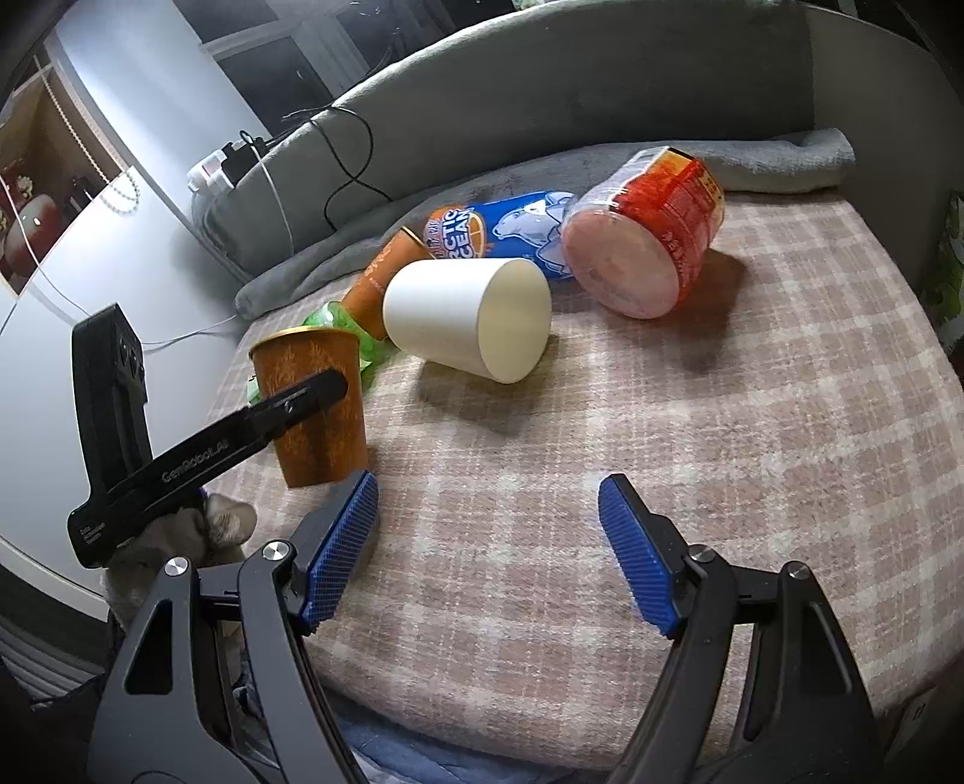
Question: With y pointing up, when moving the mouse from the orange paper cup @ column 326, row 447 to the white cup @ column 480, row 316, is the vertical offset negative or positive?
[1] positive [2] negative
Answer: [1]

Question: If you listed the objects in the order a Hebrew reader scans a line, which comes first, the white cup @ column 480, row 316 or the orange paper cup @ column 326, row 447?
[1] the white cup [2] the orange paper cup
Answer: [1]

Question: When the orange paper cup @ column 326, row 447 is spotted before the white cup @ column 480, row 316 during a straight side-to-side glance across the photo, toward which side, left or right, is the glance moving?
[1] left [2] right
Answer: [2]

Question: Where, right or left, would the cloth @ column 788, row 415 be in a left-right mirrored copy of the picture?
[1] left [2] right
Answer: [1]

